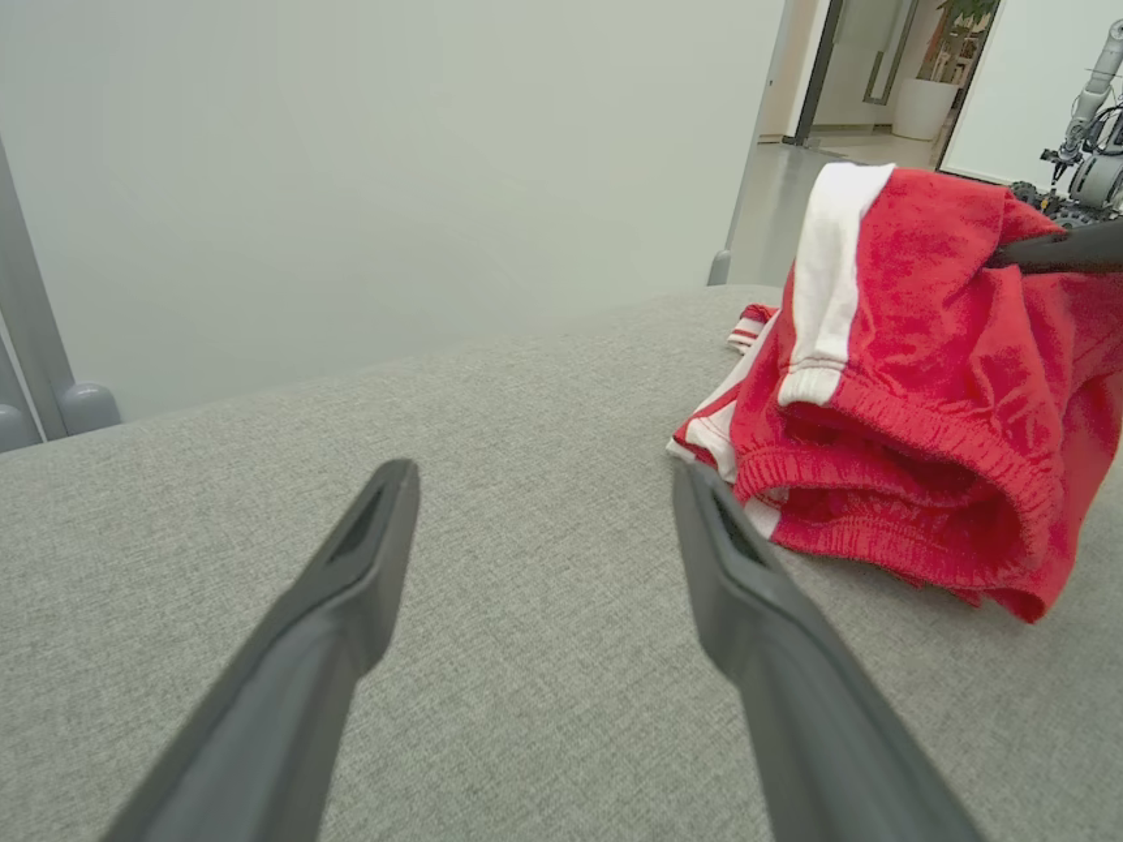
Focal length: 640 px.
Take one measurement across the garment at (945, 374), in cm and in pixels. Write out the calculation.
Real size ≈ 15.5 cm
Endpoints: (844, 555), (1037, 211)
Size in the image = √((1037 - 844)² + (555 - 211)²) = 394 px
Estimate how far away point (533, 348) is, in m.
0.409
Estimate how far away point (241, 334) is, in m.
0.633
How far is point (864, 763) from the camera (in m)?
0.059
